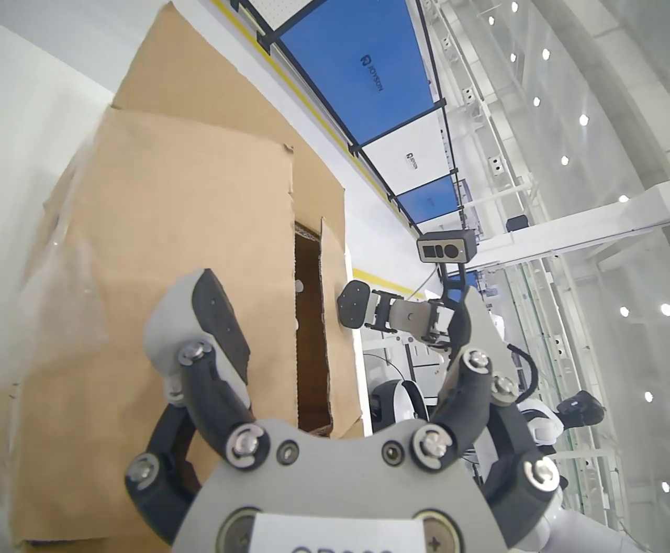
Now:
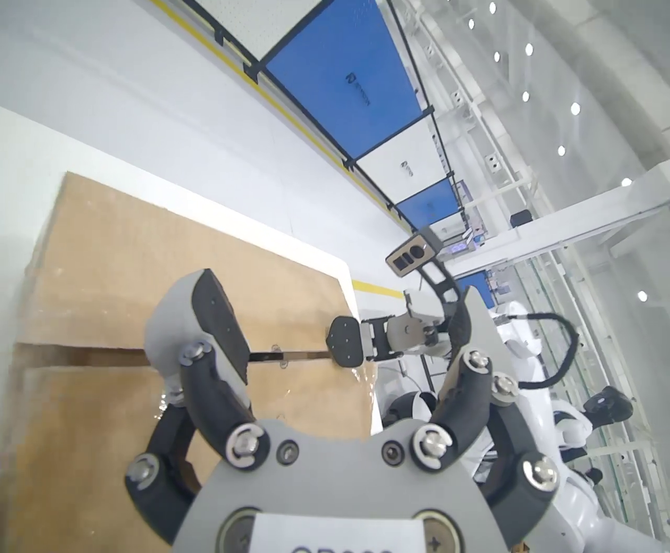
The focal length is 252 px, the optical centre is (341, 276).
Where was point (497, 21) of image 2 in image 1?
[517, 20]
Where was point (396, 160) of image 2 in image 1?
[402, 151]
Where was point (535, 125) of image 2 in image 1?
[542, 132]
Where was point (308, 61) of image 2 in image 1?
[324, 37]
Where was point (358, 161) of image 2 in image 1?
[363, 147]
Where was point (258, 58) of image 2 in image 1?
[273, 28]
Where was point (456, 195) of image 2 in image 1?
[456, 193]
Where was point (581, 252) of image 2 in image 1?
[570, 263]
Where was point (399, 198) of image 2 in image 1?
[400, 190]
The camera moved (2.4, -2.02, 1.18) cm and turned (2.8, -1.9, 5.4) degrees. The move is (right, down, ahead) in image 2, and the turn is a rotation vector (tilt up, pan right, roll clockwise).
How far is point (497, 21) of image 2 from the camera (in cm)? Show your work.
In image 1: (517, 20)
Lens distortion: too large to triangulate
Estimated depth ~ 668.3 cm
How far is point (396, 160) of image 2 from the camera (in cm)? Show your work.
In image 1: (402, 151)
Lens distortion: small
With the camera's turn undone = (402, 151) rotated by (-2.8, 1.9, -5.4) degrees = (398, 160)
Shift in x = 398 - 396 = 2 px, too small to triangulate
Estimated depth ~ 331.4 cm
